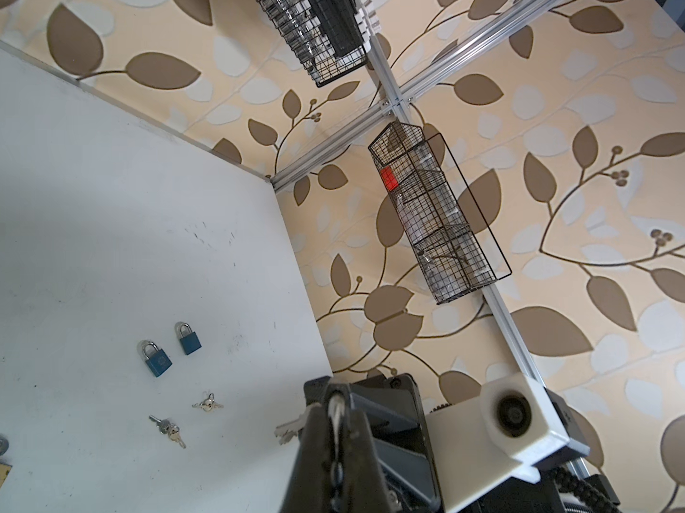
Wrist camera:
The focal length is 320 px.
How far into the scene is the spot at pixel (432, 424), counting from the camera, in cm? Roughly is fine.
Roughly 21 cm
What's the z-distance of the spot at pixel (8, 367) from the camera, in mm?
Roughly 294 mm
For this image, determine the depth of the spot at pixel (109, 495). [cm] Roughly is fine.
Roughly 32 cm
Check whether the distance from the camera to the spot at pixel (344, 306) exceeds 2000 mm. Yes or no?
No
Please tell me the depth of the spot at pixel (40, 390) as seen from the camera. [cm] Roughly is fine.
Roughly 31 cm
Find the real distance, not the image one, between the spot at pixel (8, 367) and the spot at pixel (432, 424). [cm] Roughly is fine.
Roughly 38 cm
